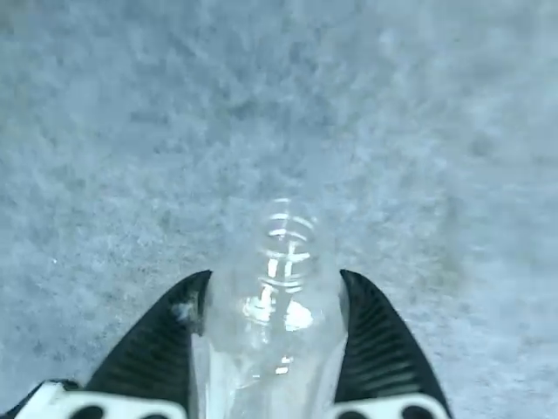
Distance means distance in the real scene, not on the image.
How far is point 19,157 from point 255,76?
9.8 centimetres

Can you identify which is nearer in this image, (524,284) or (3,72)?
(3,72)

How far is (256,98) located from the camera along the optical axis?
127 mm

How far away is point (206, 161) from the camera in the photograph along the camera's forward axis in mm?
142

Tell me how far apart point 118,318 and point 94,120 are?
0.328ft

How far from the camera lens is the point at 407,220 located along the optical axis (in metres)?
0.145

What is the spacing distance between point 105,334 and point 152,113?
124 millimetres

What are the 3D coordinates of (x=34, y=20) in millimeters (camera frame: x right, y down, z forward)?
(-80, -59, 122)

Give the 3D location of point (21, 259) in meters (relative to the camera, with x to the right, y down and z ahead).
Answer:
(-0.121, 0.022, 0.178)

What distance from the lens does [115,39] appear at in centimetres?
12.3

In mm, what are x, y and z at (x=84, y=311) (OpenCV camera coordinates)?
(-99, 49, 191)

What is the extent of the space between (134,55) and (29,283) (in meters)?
0.126

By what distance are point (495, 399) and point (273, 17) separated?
0.645 feet

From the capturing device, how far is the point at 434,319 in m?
0.169

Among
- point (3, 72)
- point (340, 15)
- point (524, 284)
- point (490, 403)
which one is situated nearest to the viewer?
point (340, 15)

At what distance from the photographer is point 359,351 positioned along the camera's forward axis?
9.0 cm

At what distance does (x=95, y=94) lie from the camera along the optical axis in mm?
133

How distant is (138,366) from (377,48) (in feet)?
0.340

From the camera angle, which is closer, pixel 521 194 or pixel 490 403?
pixel 521 194

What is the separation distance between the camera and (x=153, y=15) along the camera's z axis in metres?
0.118

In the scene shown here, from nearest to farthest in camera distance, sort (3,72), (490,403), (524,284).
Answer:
(3,72) → (524,284) → (490,403)

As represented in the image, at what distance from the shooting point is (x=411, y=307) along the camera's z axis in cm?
16.7

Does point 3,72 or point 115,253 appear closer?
point 3,72
